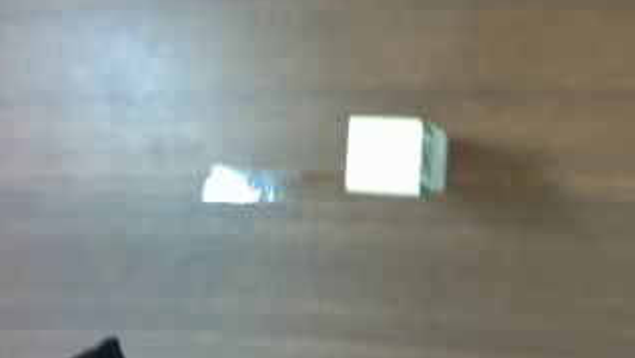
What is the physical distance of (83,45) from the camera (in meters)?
0.419

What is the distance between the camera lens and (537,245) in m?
0.325

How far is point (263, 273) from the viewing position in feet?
1.221

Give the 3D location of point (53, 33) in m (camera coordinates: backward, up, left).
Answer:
(-0.426, 0.090, 0.157)

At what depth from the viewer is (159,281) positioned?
0.392m

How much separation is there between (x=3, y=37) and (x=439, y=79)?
0.899 ft

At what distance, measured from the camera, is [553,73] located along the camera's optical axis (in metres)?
0.327

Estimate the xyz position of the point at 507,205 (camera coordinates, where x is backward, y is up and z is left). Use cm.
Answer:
(-33.1, -1.4, -10.0)

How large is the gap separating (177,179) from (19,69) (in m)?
0.127

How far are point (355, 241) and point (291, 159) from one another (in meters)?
0.058

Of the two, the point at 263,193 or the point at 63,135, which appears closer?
the point at 263,193

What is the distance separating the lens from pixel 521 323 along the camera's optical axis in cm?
32.5

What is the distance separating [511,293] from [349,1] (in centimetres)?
18.4

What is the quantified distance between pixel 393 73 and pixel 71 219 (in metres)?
0.207

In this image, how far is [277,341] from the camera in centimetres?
36.7

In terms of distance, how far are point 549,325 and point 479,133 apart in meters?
0.106

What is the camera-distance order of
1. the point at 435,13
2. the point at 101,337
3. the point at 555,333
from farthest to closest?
the point at 101,337, the point at 435,13, the point at 555,333

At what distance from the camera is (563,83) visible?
1.067 ft

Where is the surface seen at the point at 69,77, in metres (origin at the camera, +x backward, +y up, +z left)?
(-0.420, 0.062, 0.146)

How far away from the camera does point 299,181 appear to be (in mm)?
369

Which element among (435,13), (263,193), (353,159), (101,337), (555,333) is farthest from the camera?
(101,337)

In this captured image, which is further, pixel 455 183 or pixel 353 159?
pixel 455 183
